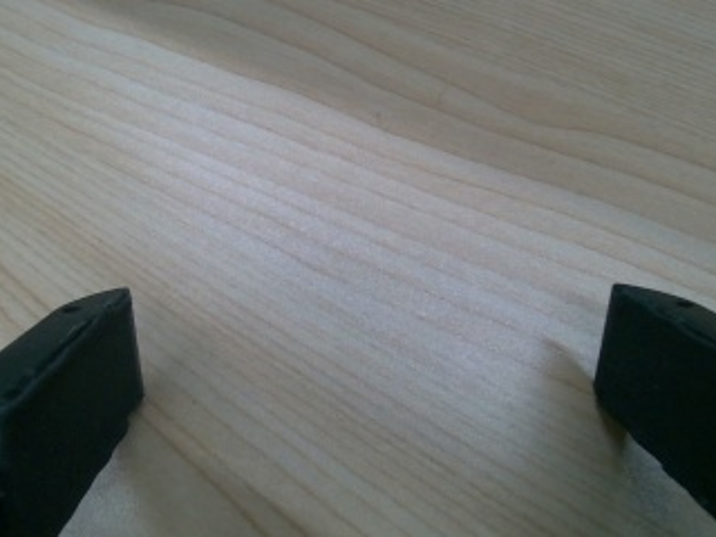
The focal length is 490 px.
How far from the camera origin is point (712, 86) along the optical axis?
0.146 m

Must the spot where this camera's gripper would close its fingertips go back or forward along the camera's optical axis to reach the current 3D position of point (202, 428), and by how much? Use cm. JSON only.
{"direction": "back", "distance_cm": 1.8}

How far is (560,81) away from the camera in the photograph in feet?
0.473

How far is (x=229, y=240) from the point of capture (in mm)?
114

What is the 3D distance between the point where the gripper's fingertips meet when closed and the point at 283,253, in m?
0.021

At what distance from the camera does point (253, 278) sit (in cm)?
11.0

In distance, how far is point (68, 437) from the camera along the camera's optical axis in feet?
0.202

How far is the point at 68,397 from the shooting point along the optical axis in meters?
0.061

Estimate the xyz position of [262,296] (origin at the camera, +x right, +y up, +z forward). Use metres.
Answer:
(-0.021, -0.006, 0.108)

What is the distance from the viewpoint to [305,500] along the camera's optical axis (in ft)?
0.295

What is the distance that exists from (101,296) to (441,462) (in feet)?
0.226

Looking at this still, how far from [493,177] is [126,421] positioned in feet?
0.331

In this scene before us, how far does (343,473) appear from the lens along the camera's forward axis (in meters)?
0.093

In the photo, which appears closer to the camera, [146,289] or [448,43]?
[146,289]

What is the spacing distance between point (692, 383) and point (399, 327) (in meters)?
0.052

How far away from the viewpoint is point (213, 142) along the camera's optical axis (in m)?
0.127

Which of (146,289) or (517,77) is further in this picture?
(517,77)

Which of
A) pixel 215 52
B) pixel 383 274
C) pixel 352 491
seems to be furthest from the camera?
pixel 215 52

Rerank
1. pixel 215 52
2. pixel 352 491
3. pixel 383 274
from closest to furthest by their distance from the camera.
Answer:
pixel 352 491 < pixel 383 274 < pixel 215 52

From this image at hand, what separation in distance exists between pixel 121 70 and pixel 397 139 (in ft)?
0.271

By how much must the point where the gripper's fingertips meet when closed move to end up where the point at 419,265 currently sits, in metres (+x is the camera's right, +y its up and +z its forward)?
(0.013, 0.007, 0.001)

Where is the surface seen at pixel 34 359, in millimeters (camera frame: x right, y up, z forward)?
(-41, -12, 59)

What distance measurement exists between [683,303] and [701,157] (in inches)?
3.01

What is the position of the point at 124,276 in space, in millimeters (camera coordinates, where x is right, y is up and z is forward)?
(-54, -2, 108)

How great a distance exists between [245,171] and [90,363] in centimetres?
6.9

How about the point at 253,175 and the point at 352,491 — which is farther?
the point at 253,175

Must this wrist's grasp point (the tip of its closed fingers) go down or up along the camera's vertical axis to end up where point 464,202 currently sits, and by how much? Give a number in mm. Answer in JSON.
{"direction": "up", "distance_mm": 23}
